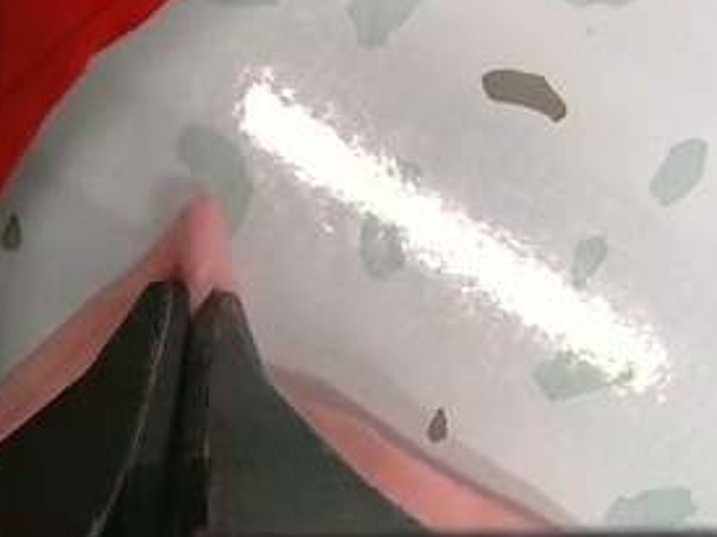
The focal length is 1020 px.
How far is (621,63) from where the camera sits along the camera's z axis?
16.0 cm

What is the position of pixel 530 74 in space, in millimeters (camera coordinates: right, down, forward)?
(26, -30, 157)

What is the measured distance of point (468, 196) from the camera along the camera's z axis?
15.9cm

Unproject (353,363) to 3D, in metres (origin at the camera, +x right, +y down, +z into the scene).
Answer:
(-0.001, 0.014, 0.161)

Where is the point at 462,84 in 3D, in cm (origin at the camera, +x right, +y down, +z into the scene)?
(1.6, -2.8, 15.6)

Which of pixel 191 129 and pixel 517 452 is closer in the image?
pixel 191 129

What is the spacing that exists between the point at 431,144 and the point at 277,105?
2.4cm

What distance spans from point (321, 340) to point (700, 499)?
6.9 centimetres

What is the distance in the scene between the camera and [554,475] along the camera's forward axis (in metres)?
0.172

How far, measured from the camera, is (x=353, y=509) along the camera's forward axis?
0.077 meters

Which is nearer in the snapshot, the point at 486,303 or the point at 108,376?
the point at 108,376

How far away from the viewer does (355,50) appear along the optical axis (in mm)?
151

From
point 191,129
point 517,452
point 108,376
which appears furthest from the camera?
point 517,452

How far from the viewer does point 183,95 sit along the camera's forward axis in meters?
0.148

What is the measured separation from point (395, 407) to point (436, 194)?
0.112 ft

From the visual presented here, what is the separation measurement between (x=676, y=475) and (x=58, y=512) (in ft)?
0.416

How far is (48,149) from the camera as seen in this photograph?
145 mm

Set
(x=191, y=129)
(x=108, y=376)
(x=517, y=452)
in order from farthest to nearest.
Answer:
(x=517, y=452)
(x=191, y=129)
(x=108, y=376)

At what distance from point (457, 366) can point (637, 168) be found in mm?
42

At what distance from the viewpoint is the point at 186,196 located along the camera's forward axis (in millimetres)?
151

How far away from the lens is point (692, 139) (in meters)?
0.165

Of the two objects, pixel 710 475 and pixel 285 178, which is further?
pixel 710 475

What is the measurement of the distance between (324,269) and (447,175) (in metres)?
0.024
